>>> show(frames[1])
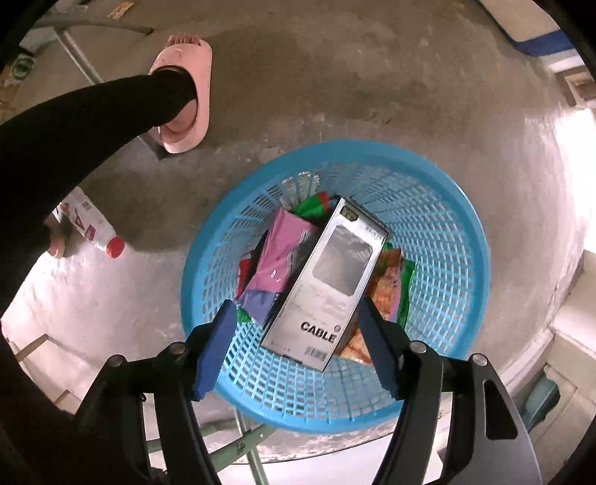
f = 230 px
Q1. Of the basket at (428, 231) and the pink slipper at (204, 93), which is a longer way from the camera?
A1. The pink slipper

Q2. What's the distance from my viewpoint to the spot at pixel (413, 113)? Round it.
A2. 33 cm

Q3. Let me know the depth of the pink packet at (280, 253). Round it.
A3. 24 cm

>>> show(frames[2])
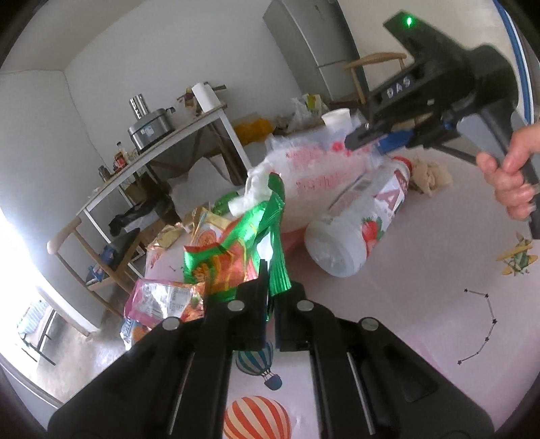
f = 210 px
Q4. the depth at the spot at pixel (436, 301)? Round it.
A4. 14 cm

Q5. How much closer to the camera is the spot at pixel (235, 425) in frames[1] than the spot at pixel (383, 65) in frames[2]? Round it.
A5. 71 cm

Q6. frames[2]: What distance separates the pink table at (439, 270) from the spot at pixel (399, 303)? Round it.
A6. 6 cm

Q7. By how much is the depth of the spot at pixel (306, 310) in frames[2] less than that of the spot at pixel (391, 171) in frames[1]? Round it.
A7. 9 cm

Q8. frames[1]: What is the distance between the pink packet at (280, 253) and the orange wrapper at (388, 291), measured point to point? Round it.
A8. 13 cm

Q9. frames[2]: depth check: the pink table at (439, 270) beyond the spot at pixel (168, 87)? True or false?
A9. False

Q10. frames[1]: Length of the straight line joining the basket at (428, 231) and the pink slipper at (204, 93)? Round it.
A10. 38 cm

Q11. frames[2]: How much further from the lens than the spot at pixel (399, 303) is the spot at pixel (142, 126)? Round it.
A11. 79 cm

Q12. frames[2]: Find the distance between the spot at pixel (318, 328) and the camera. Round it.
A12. 6 cm

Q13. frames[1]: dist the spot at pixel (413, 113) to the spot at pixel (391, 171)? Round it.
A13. 30 cm

